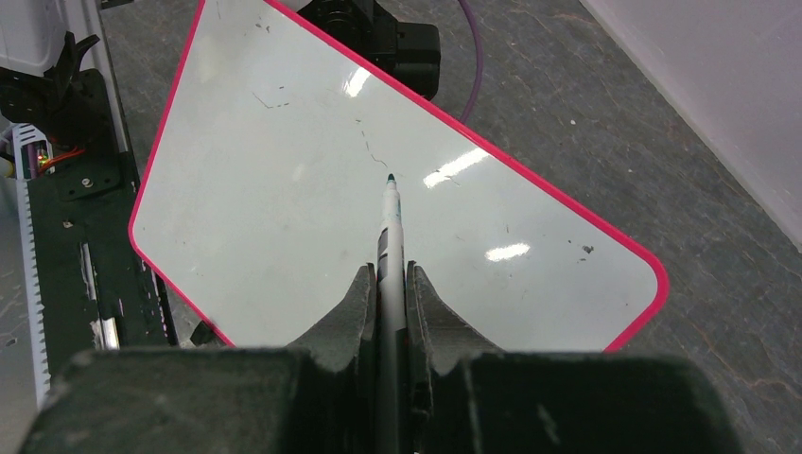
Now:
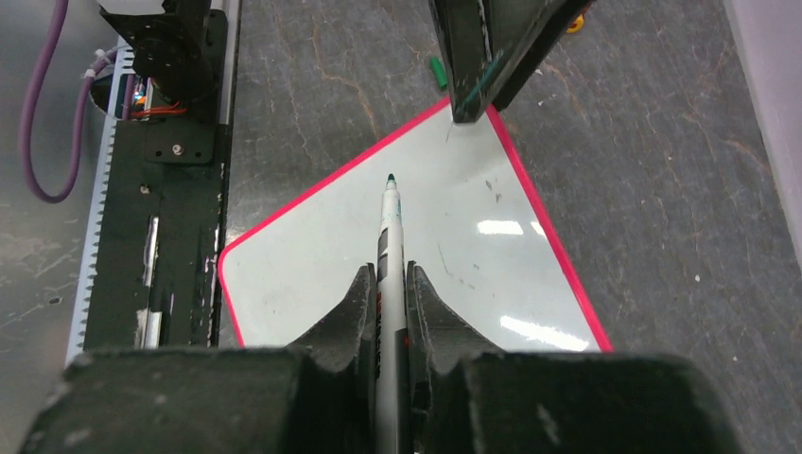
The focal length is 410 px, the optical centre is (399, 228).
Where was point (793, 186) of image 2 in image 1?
[621, 30]
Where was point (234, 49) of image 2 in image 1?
[115, 94]
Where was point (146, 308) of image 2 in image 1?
[98, 319]
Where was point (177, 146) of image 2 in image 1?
[85, 179]
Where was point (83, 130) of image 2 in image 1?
out of view
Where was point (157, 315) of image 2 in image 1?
[110, 321]
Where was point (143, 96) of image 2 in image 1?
[46, 157]
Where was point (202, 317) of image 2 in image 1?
[152, 308]
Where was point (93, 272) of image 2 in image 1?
[40, 306]
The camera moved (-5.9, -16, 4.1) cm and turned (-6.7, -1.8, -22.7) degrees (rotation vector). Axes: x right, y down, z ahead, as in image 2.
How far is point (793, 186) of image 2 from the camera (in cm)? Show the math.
Same point in image 1: (621, 30)
Lens distortion: small
Without the rotation = (621, 30) rotated by (6.7, 1.8, 22.7) degrees = (724, 78)
Parallax in y = 78 − 186 = -108 px
Pixels from centre = 78 − 228 = -150 px
Depth = (focal length × move down − pixels from centre × move ahead) / parallax = (410 × (-16) − (-150) × 4.1) / (-108) = (-6560 − (-615)) / (-108) = -5945 / (-108) = 55.0 cm
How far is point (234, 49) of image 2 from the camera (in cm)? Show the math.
Same point in image 1: (115, 94)
Lens distortion: small
Without the rotation = (115, 94) rotated by (6.7, 1.8, 22.7) degrees = (202, -60)
Parallax in y = -60 − 49 = -109 px
Pixels from centre = -60 − 228 = -288 px
Depth = (focal length × move down − pixels from centre × move ahead) / parallax = (410 × (-16) − (-288) × 4.1) / (-109) = (-6560 − (-1180.8)) / (-109) = -5379.2 / (-109) = 49.4 cm
